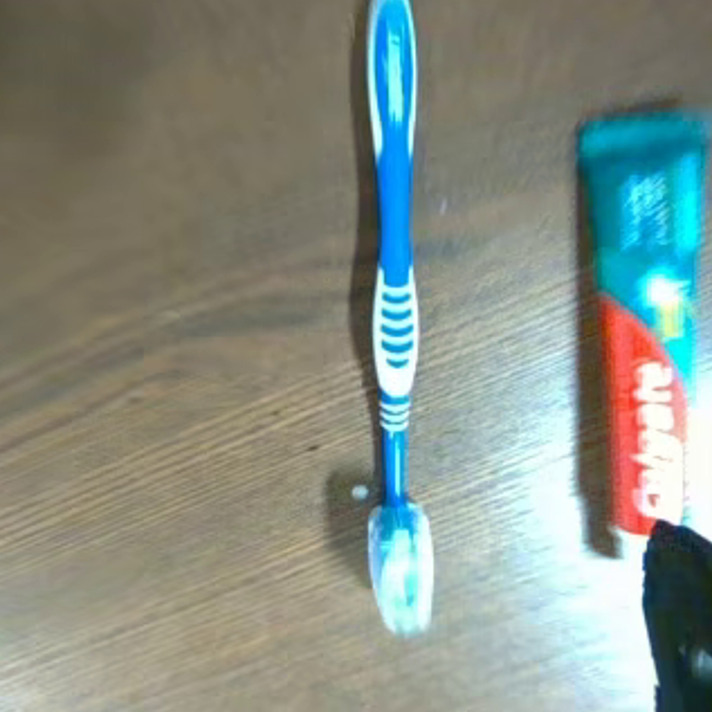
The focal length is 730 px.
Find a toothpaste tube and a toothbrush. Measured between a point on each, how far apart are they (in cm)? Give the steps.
Toothpaste tube: at (639, 149), depth ≈ 21.4 cm
Toothbrush: at (400, 537), depth ≈ 22.0 cm
Offset across the image ≈ 13.5 cm
Depth offset = 22.0 - 21.4 = 0.6 cm
Total distance = sqrt(offset across the image^2 + depth offset^2) = sqrt(13.5^2 + 0.6^2) = 13.5 cm
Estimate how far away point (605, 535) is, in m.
0.24
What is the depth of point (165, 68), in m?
0.22
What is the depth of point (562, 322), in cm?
23.0
